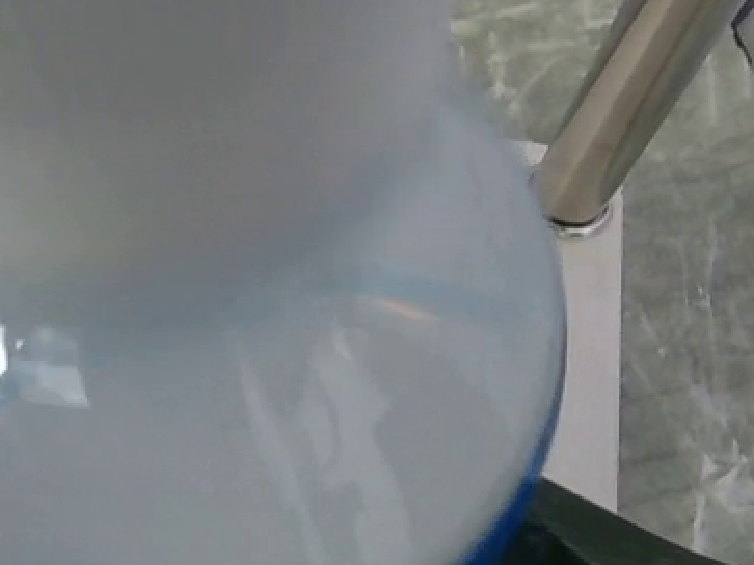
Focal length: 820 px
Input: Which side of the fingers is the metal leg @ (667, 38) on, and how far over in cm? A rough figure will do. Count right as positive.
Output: +10
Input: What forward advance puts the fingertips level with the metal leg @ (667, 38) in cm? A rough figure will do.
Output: 10
